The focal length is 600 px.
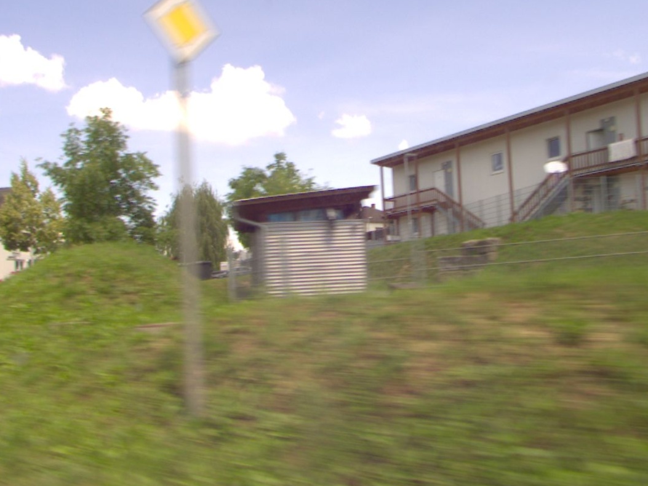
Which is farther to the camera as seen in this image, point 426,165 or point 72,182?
point 426,165

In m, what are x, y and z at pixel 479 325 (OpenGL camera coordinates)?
(1.04, -0.53, -4.02)

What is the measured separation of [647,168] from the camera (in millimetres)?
28029

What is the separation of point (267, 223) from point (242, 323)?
7.53 metres

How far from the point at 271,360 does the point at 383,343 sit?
0.99 m

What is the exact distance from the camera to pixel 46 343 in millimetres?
6547

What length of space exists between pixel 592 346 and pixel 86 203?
913 inches

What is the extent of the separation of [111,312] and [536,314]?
500cm

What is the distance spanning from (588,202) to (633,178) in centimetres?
246

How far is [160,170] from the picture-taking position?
26848mm

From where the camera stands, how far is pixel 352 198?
525 inches

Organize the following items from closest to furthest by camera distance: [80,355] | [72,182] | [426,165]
[80,355] < [72,182] < [426,165]

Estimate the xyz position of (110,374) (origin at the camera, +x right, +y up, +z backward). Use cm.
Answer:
(-201, -119, -564)

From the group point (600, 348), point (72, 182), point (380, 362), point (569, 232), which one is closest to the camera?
point (600, 348)

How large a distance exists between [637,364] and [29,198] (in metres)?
41.6

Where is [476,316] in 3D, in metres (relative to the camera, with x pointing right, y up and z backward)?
(1.06, -0.49, -4.19)

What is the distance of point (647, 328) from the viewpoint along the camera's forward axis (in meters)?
3.46

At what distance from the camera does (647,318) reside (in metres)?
3.64

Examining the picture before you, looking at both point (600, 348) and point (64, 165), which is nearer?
point (600, 348)

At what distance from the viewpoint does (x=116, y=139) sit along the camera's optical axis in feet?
82.0

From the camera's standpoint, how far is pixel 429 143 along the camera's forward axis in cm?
3860

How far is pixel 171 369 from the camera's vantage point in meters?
5.34
